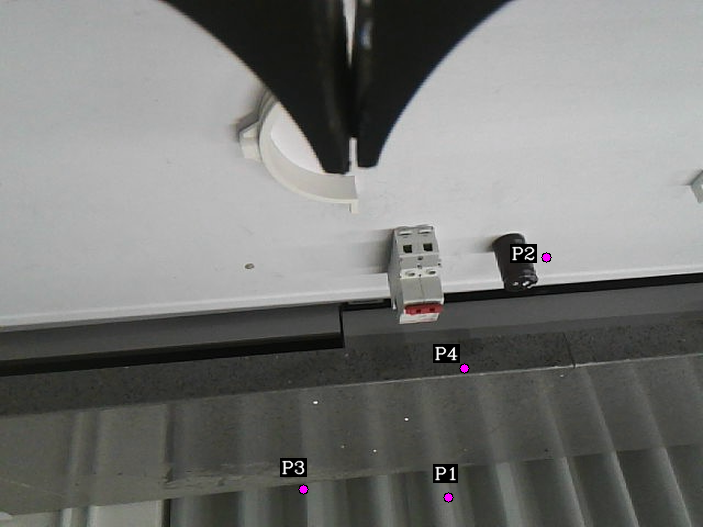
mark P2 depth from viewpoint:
549 mm.
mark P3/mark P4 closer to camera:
Mark P4.
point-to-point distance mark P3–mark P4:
627 mm.
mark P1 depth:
1050 mm.
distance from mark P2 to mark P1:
672 mm.
